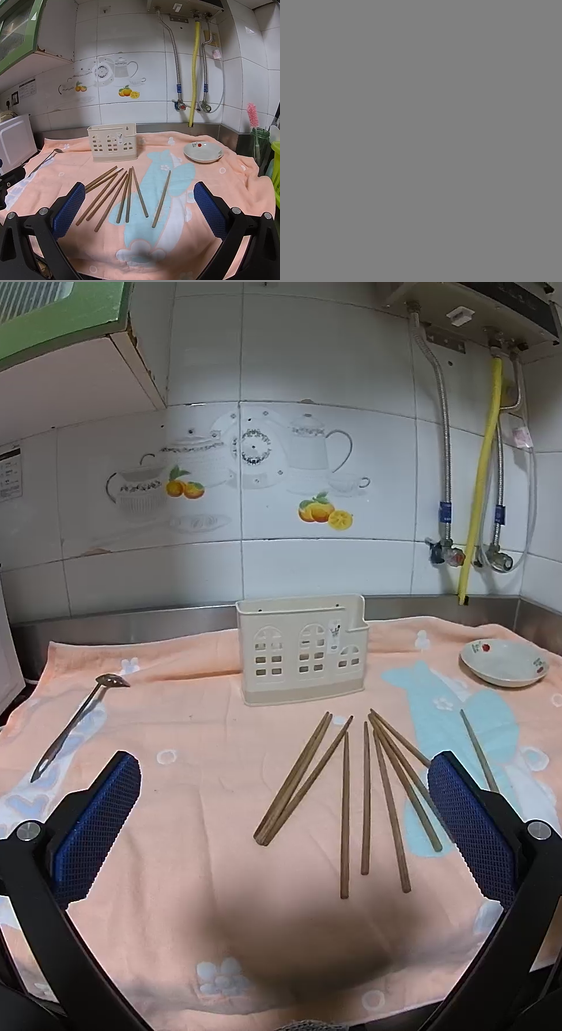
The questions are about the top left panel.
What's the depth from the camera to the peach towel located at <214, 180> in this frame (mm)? 380 mm
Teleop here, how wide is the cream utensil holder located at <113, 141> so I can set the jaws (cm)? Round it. 19 cm
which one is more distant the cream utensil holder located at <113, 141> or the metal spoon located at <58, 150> the metal spoon
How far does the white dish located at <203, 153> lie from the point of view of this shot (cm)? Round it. 56 cm
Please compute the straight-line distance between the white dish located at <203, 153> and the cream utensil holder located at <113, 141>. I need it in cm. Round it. 40 cm
